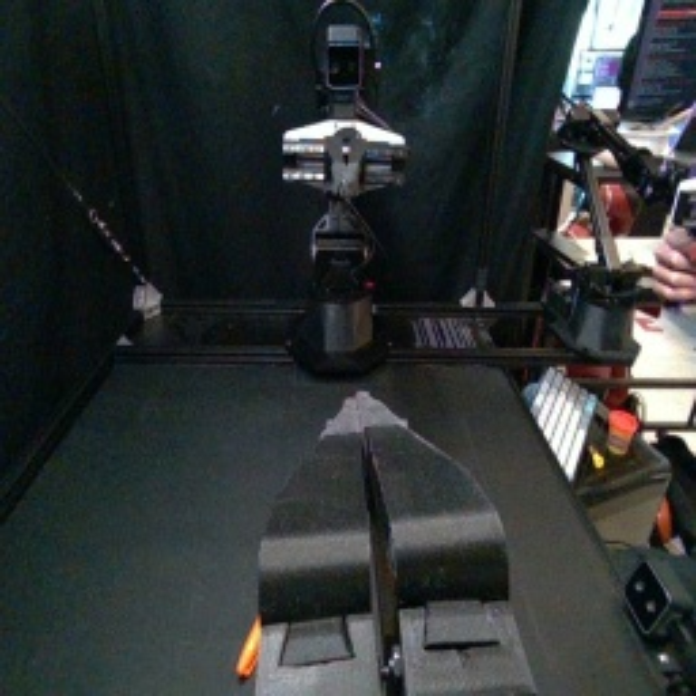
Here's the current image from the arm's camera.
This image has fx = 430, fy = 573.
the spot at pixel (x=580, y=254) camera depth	103 centimetres
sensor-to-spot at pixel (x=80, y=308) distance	71 centimetres
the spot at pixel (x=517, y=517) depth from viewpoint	54 centimetres
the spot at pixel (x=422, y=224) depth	90 centimetres
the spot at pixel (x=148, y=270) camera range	90 centimetres
